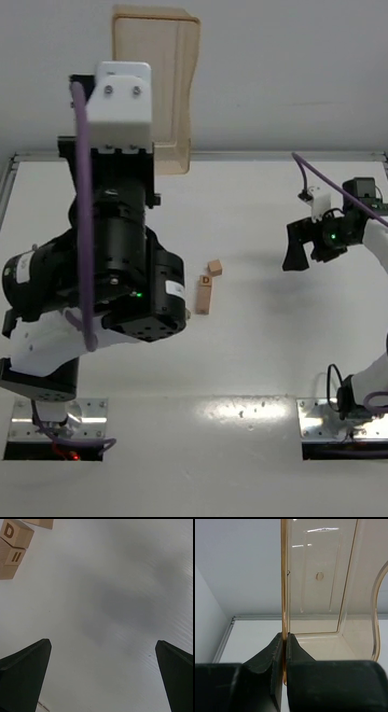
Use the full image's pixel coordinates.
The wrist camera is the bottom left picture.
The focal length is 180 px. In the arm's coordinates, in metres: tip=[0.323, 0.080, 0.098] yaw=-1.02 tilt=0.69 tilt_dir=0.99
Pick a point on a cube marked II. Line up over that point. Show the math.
Cube marked II: pixel (6, 557)
Where the gripper would land: (128, 616)
Offset right in the image: about -0.182 m
Offset up in the image: about 0.086 m
Image right, in the arm's axes = (cos(yaw), sin(yaw)) = (cos(-1.02), sin(-1.02)) = (0.523, -0.852)
Image up, in the arm's axes = (-sin(yaw), cos(yaw)) = (0.852, 0.523)
Move = offset right * image right + offset up * image up = -0.182 * (0.523, -0.852) + 0.086 * (0.852, 0.523) = (-0.022, 0.200) m
New position = tip + move = (0.323, 0.080) + (-0.022, 0.200) = (0.301, 0.280) m
Distance to move = sqrt((-0.022)^2 + 0.200^2) = 0.201 m
Already lined up (within 0.02 m)? 0.201 >= 0.02, so no
